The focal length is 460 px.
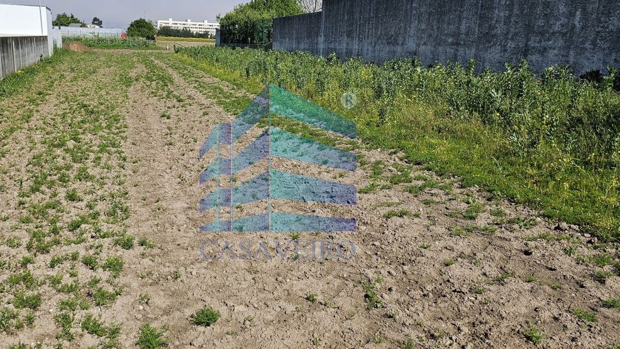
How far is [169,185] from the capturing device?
636 cm

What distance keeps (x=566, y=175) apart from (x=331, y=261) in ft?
11.3

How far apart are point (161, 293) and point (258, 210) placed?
75.5 inches

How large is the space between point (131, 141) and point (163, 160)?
1.50m

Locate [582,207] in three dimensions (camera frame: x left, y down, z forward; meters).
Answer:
(-2.99, 0.36, 5.26)

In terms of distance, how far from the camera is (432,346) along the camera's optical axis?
3224mm

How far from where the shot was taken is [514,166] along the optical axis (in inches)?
256

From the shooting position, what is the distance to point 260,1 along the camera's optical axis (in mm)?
65028

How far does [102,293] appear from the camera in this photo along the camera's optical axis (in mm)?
3631

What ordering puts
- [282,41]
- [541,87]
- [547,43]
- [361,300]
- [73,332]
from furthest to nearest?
1. [282,41]
2. [547,43]
3. [541,87]
4. [361,300]
5. [73,332]

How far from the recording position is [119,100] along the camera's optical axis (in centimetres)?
1307

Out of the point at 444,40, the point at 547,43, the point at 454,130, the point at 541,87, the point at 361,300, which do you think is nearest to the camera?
the point at 361,300

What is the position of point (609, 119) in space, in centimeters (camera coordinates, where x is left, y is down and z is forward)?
(-435, -80, 699)

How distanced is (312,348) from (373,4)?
1915cm

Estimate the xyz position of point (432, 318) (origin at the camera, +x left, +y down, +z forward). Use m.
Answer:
(-0.92, 1.09, 3.54)

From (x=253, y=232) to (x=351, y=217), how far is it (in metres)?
1.20

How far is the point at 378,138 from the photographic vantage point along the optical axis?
8376 millimetres

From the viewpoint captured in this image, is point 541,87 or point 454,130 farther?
point 541,87

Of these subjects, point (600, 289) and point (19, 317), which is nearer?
point (19, 317)

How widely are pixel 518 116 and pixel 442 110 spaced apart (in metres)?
1.83

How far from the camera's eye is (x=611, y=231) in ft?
15.5

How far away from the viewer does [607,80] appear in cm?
910

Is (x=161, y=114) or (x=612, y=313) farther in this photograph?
(x=161, y=114)
